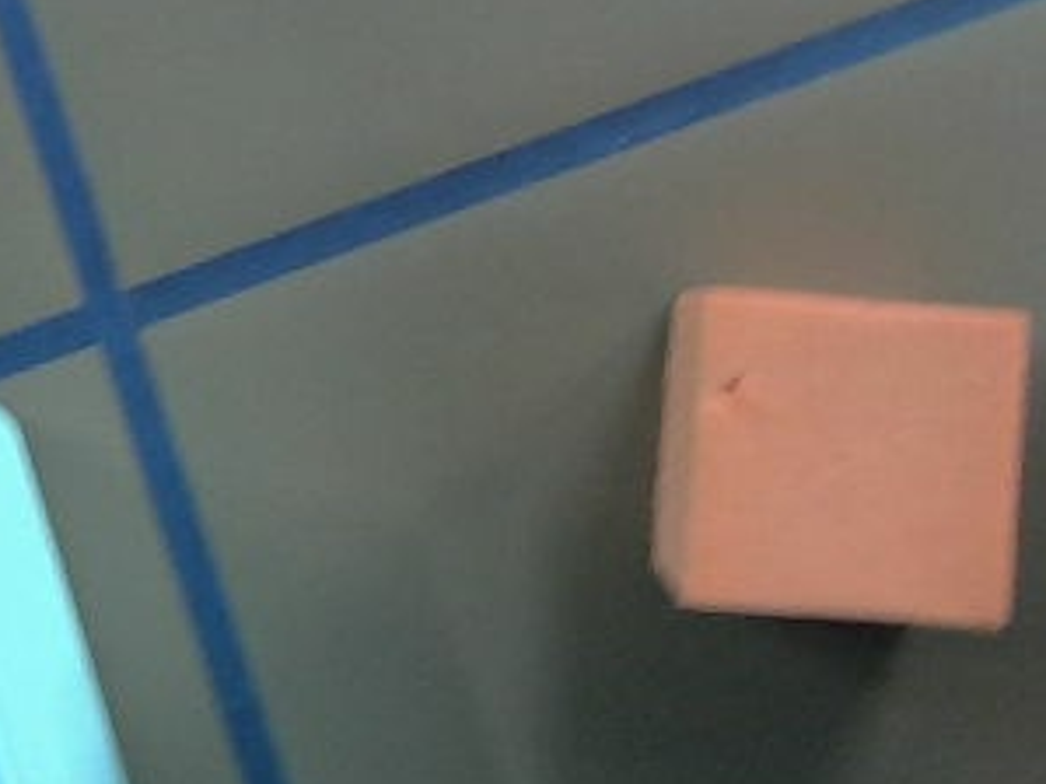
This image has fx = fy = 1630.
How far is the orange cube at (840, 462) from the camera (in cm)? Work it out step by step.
Real size: about 6.2 cm
Edges: (829, 618), (853, 300)
Apparent size = sqrt((853 - 829)^2 + (618 - 300)^2) = 319 px
Distance = focal length * real size / apparent size = 1630 * 6.2 / 319 = 31.7 cm
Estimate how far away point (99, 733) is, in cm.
37.0
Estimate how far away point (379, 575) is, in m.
0.379
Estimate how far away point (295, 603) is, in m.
0.380
